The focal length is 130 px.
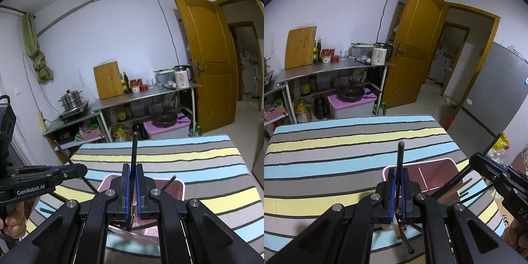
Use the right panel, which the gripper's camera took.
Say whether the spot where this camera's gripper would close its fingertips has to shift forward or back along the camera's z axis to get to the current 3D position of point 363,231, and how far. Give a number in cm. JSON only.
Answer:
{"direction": "back", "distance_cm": 8.1}

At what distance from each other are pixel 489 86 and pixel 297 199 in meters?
1.351

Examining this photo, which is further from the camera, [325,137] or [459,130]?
[459,130]

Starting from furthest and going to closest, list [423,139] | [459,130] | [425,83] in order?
[425,83] → [459,130] → [423,139]

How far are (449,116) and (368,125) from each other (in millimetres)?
2108

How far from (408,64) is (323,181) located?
167.6 cm

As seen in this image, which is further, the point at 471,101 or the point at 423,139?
the point at 471,101

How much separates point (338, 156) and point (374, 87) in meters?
1.316

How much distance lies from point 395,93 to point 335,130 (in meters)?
1.482

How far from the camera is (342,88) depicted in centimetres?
125.8

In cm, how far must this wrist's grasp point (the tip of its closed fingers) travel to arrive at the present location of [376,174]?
20.8

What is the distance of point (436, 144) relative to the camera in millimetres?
461

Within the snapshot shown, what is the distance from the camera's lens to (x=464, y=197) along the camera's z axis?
30.9 centimetres

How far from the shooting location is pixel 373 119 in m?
0.507

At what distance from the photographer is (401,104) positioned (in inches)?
80.54

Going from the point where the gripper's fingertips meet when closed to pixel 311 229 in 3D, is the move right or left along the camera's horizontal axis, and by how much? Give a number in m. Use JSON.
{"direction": "left", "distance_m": 0.047}

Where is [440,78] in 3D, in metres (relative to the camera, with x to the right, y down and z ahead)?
(1.388, -1.708, 3.545)

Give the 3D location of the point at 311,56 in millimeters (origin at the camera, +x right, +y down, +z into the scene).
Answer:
(-854, -789, 879)

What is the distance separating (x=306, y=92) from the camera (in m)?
1.042

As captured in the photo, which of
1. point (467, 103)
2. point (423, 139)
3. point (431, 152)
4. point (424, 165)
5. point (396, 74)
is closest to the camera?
point (424, 165)

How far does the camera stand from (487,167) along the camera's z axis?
0.109 metres

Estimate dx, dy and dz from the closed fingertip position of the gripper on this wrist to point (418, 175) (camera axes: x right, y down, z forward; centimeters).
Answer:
(4.1, 3.9, 9.3)

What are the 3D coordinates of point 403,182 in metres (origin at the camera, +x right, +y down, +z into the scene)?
(0.006, 0.041, 0.094)

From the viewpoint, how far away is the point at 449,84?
2759 millimetres

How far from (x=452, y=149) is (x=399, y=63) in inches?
53.04

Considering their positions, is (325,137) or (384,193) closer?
(384,193)

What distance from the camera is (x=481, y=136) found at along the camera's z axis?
100.5cm
